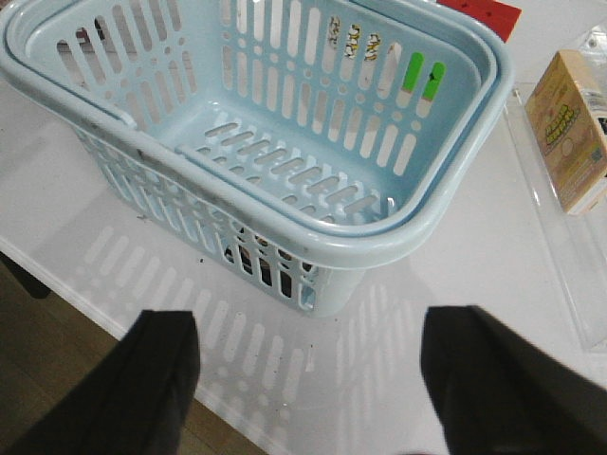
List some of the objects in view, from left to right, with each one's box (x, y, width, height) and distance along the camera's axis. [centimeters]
1. light blue plastic basket: [0, 0, 513, 316], 50.2 cm
2. green object: [422, 63, 24, 38], 38.6 cm
3. clear plastic tray: [506, 26, 101, 327], 46.6 cm
4. small cardboard box: [525, 50, 82, 164], 47.9 cm

